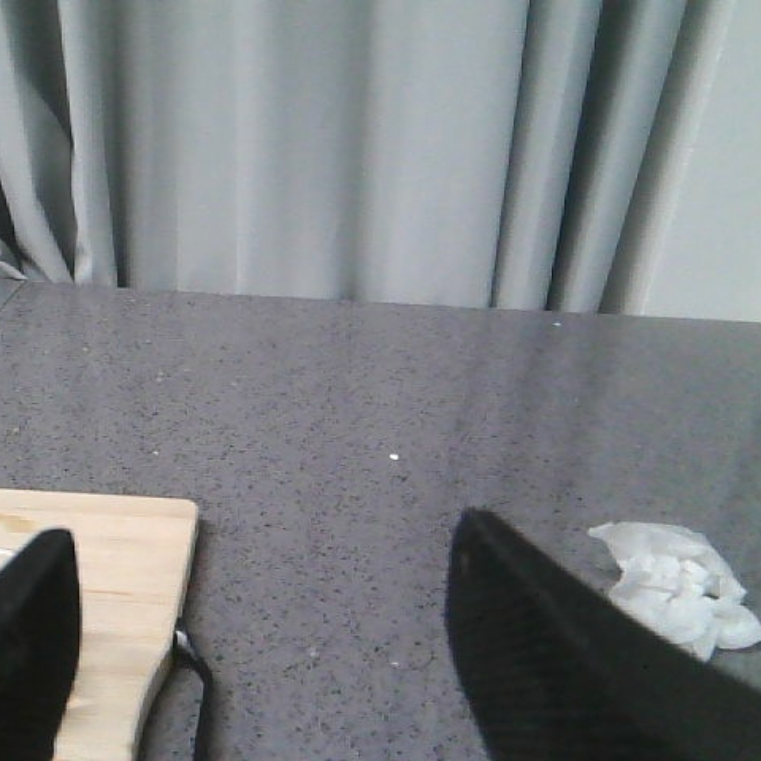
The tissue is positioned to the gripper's right.
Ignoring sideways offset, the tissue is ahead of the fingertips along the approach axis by 21.7 centimetres.
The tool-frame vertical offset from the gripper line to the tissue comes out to 16.4 centimetres down.
